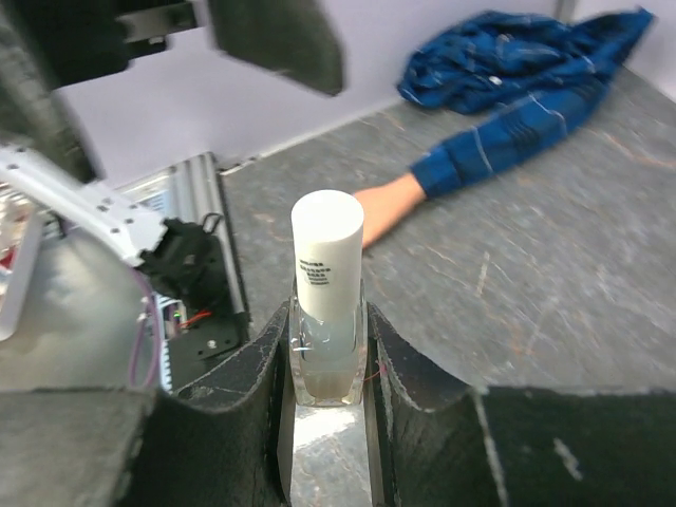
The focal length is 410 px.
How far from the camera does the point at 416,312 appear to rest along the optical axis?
52.7 centimetres

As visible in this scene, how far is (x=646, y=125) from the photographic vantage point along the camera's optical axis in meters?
0.604

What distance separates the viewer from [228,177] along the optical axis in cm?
73.9

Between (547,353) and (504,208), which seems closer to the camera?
(547,353)

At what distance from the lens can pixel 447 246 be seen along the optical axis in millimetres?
568

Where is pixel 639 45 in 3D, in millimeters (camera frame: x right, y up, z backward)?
(485, 333, -654)

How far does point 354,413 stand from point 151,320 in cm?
33.0

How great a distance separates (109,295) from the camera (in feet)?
2.127

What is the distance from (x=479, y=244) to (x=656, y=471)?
0.557 metres

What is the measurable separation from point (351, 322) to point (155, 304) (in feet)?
1.928

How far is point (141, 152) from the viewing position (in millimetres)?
746

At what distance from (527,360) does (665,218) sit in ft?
0.882

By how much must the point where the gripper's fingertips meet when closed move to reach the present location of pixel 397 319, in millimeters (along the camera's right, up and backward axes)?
(80, -62, -378)

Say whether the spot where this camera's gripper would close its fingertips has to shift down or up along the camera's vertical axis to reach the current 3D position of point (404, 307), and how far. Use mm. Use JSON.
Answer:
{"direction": "down", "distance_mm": 48}

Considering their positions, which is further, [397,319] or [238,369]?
[397,319]

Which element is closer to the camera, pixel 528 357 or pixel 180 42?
pixel 528 357

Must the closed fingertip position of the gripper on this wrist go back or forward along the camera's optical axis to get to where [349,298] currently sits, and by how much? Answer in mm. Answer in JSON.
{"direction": "back", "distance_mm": 50}

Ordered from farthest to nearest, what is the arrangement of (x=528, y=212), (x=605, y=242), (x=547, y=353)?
(x=528, y=212) > (x=605, y=242) > (x=547, y=353)

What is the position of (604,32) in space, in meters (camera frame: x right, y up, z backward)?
(0.406, 0.336, -0.618)

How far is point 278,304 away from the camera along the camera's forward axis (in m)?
0.577

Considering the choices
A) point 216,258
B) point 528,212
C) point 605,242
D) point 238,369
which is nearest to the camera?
point 238,369

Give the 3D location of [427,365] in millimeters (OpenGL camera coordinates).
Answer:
(21, -26, -97)

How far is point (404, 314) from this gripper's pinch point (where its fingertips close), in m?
0.394

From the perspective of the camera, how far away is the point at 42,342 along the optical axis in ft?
2.055

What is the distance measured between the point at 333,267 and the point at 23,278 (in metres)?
0.799

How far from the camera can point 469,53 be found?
25.92 inches

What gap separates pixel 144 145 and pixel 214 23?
0.675 metres
